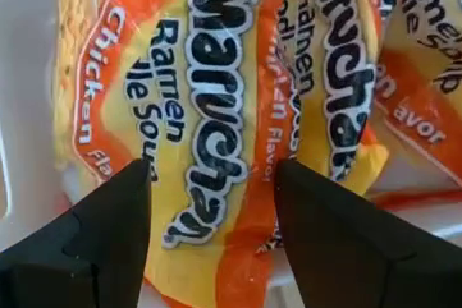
Operator: How far off is the topmost orange packet at (197, 132) from whoever took this picture in m? A rough figure will do.
Robot: 0.10 meters.
